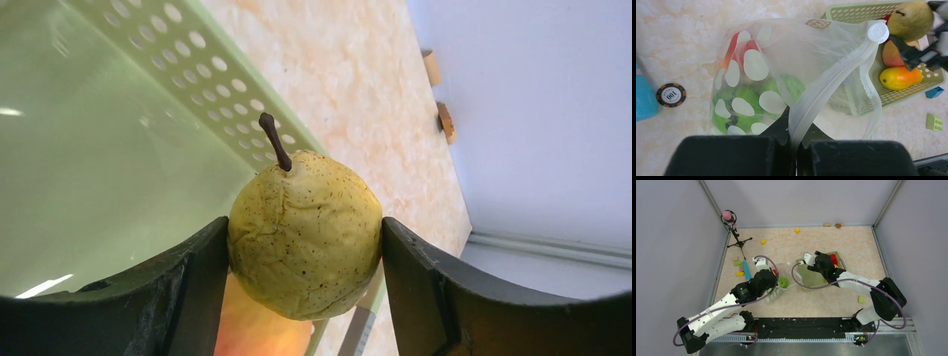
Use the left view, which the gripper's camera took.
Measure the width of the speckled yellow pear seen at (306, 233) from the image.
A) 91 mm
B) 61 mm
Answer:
B
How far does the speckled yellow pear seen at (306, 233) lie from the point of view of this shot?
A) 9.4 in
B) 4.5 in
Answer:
B
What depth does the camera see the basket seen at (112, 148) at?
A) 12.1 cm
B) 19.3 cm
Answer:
B
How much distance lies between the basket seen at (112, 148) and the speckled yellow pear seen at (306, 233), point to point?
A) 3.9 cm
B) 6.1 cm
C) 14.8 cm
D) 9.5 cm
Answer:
C
